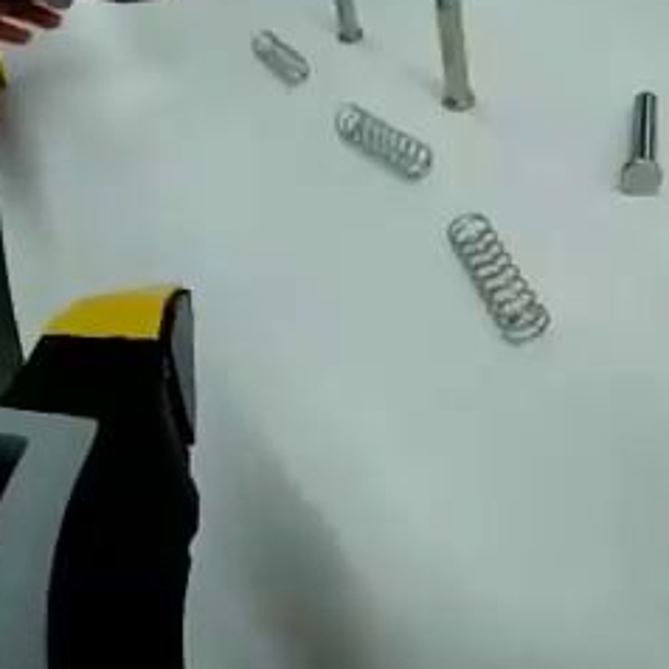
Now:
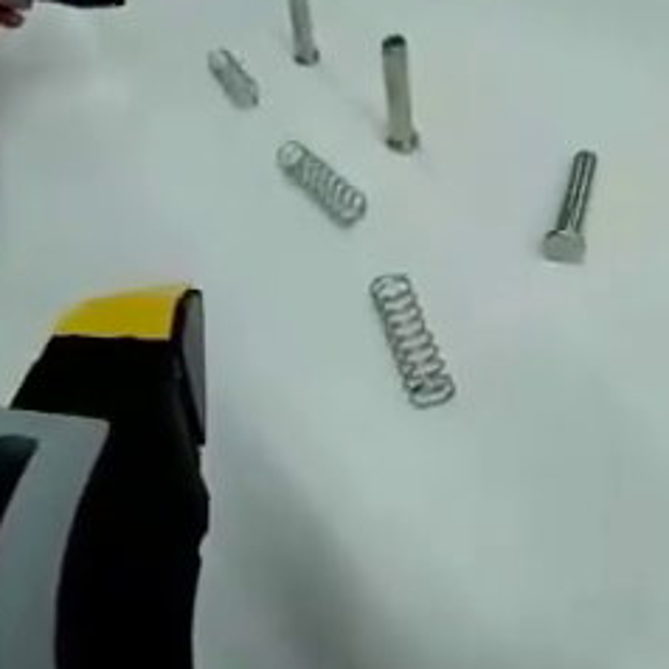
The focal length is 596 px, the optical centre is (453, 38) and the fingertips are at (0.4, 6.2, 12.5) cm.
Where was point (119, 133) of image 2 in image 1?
[167, 123]
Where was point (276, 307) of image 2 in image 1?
[349, 262]
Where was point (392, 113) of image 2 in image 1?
[448, 73]
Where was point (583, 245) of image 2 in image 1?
[659, 175]
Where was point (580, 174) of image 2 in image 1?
[643, 113]
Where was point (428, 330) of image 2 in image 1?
[514, 264]
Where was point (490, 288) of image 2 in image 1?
[571, 221]
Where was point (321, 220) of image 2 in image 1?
[387, 177]
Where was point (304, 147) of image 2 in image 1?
[363, 110]
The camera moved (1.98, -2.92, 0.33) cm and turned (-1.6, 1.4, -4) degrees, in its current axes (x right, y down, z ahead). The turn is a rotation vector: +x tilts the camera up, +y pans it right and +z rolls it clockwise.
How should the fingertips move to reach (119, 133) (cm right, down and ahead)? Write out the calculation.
In image 1: (167, 123)
Lens distortion: too large to triangulate
Estimated depth ≈ 29.9 cm
Right of the camera ≈ -19.1 cm
Down from the camera ≈ 5.4 cm
From the fingertips = (right, down, depth) − fingertips = (-19.1, 5.4, 29.9) − (0.4, 6.2, 12.5) = (-19.5, -0.8, 17.4) cm
If I closed now, would that point be between the fingertips? no
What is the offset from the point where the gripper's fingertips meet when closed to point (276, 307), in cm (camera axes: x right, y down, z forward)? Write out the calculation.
In image 1: (349, 262)
Lens distortion: too large to triangulate
Estimated depth ≈ 20.5 cm
Right of the camera ≈ -6.8 cm
Down from the camera ≈ 10.4 cm
From the fingertips = (right, down, depth) − fingertips = (-6.8, 10.4, 20.5) − (0.4, 6.2, 12.5) = (-7.2, 4.2, 8.0) cm
If I closed now, would that point be between the fingertips? no
